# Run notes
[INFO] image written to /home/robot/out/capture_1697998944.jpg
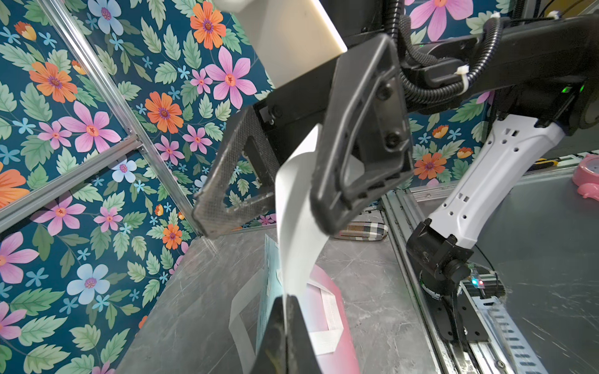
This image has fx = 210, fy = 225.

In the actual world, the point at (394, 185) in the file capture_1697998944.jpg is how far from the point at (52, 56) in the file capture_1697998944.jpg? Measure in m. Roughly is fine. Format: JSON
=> {"result_m": 0.84}
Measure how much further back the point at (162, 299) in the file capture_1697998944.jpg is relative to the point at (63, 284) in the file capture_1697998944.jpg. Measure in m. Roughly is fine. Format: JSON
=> {"result_m": 0.18}
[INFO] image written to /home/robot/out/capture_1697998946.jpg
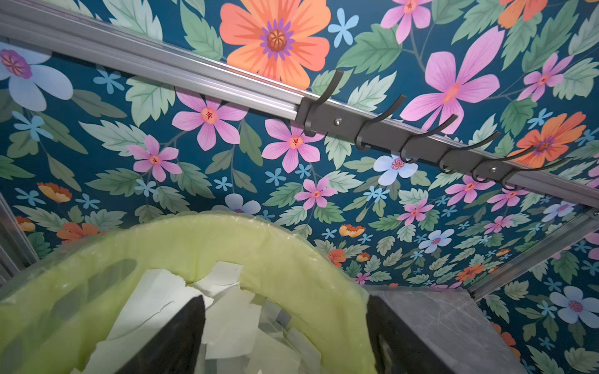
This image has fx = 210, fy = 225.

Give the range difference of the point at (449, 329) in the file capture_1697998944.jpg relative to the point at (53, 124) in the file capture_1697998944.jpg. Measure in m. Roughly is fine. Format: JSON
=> {"result_m": -0.12}
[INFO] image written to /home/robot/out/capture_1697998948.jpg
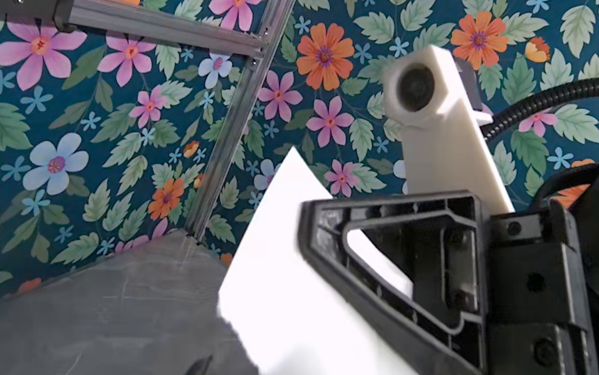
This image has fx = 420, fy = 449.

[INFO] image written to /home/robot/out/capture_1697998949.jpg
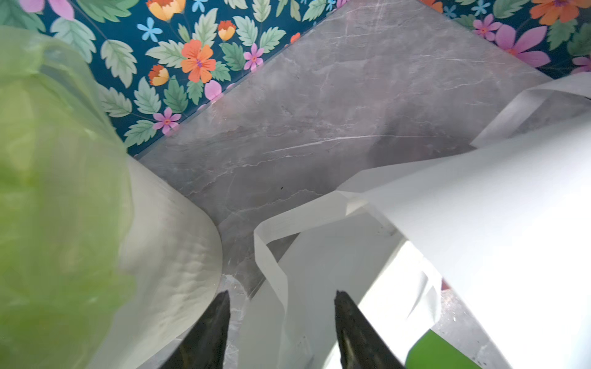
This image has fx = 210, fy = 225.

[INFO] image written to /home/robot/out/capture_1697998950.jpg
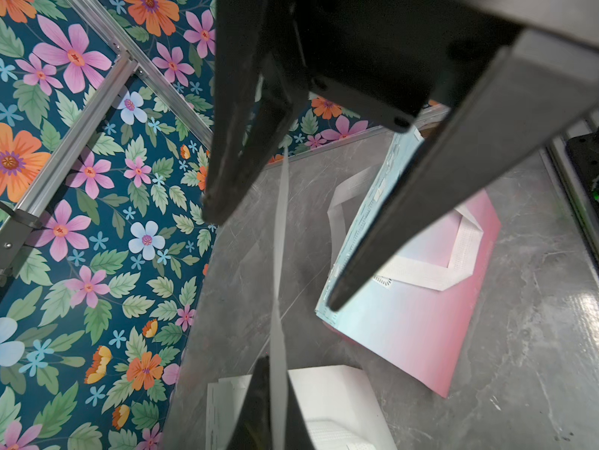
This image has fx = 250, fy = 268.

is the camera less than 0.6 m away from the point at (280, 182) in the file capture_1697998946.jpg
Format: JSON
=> {"result": true}
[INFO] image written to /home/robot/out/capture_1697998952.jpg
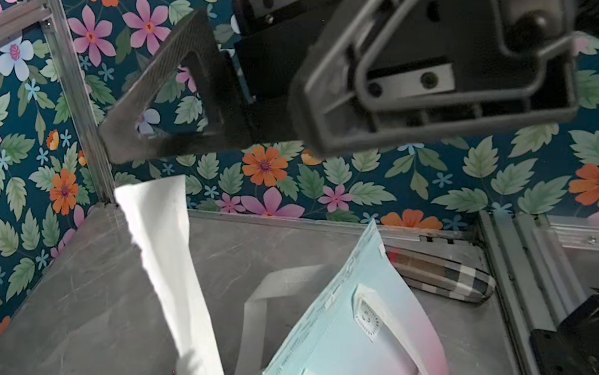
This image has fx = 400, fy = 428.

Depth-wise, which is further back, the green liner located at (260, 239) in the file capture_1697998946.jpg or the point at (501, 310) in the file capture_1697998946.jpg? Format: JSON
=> {"result": "point at (501, 310) in the file capture_1697998946.jpg"}
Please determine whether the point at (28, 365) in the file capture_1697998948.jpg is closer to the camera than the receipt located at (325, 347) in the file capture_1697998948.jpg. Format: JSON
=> {"result": false}
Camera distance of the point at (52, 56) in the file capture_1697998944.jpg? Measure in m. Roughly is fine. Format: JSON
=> {"result_m": 0.53}
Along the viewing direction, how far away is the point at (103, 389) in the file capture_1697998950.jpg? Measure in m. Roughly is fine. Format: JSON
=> {"result_m": 0.45}
